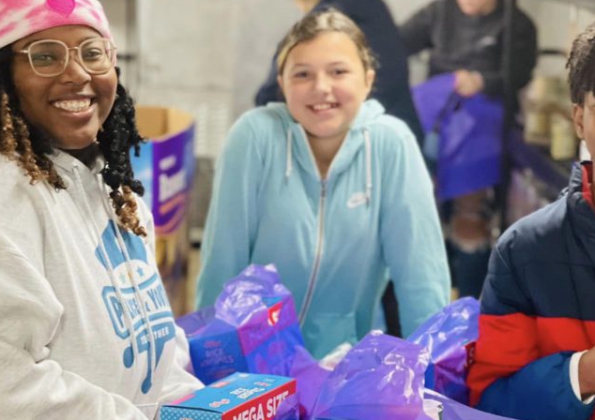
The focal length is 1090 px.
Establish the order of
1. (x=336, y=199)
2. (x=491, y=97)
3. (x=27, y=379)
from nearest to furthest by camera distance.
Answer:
1. (x=27, y=379)
2. (x=336, y=199)
3. (x=491, y=97)

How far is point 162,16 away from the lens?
6008 mm

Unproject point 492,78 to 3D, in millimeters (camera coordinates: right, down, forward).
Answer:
(907, -614, 5062)

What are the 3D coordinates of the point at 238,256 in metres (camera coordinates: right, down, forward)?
(-0.16, 0.13, 3.00)

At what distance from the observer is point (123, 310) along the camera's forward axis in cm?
200

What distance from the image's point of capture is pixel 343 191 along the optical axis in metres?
2.98

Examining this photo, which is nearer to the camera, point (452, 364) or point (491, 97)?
point (452, 364)

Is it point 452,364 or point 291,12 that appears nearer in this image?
point 452,364

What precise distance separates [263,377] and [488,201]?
331 centimetres

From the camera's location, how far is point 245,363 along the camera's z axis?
236 centimetres

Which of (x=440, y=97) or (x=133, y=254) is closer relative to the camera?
(x=133, y=254)

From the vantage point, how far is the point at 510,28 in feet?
16.4

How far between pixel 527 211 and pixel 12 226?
122 inches

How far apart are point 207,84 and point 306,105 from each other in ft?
10.4

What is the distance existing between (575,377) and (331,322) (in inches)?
41.5

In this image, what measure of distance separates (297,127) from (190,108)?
10.3 feet

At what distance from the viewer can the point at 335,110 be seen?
296 cm

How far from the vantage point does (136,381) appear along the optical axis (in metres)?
2.03

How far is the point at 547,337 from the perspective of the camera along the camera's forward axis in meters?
2.13

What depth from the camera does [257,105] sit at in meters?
3.83

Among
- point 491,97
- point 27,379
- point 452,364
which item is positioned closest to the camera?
point 27,379

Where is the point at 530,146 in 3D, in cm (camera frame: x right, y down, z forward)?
(99, -27, 462)

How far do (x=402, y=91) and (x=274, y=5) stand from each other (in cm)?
129
